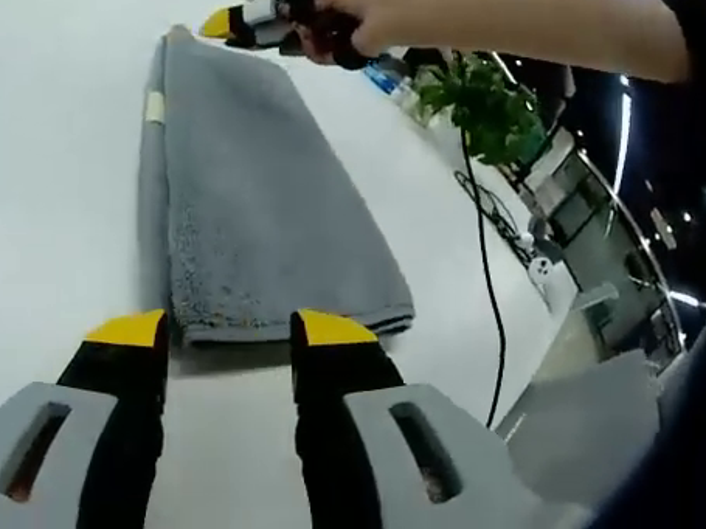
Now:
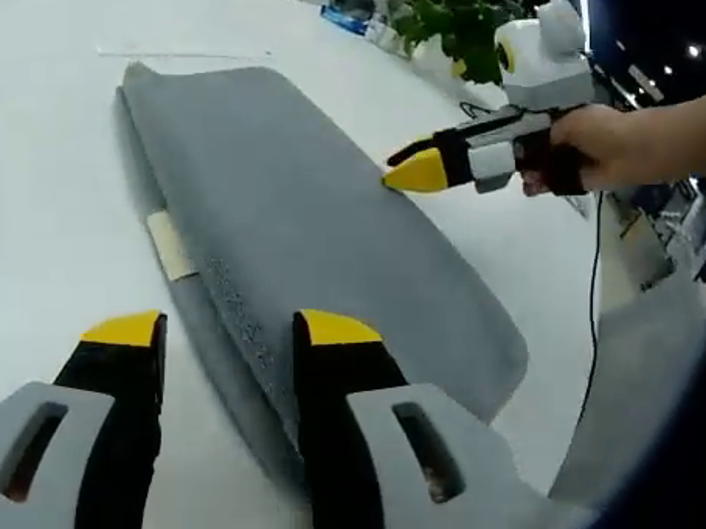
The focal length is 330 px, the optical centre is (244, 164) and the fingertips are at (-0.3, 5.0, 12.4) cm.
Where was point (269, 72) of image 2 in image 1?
[282, 71]
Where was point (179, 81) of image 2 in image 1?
[209, 48]
